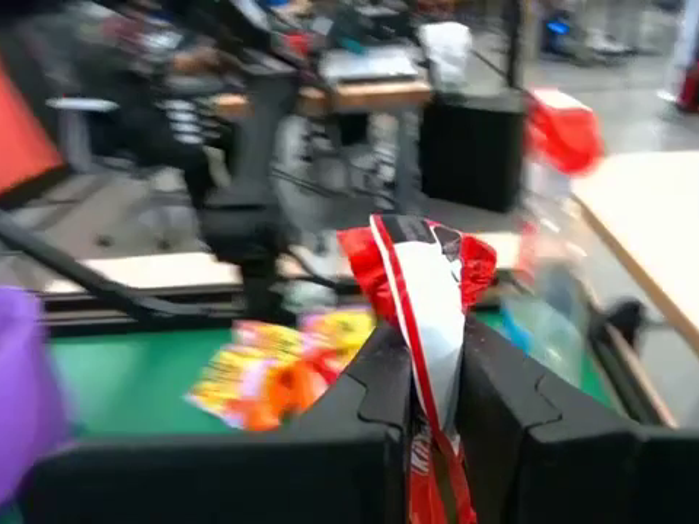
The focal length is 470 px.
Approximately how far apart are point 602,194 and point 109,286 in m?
0.706

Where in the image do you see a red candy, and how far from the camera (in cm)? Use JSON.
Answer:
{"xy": [417, 277], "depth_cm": 9.5}

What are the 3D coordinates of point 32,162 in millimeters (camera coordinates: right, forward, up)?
(-2164, 3372, 685)

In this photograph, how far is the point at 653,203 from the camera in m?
0.672

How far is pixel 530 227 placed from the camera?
315mm

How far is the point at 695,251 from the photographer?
1.823ft

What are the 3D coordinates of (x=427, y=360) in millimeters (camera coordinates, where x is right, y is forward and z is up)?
(15, 87, -18)

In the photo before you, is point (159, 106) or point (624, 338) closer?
point (624, 338)

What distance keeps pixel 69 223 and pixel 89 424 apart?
3.043 meters

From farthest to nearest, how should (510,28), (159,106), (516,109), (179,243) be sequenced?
(510,28), (179,243), (516,109), (159,106)

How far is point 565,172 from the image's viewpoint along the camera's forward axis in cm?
27.4

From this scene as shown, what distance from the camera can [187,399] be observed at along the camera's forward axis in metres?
0.485

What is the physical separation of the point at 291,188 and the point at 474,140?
115.6 cm

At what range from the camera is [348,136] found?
9.521ft

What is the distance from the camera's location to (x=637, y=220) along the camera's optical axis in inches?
25.06

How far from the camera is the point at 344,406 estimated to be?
0.065 m

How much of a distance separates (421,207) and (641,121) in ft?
5.960

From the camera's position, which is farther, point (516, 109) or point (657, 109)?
point (657, 109)
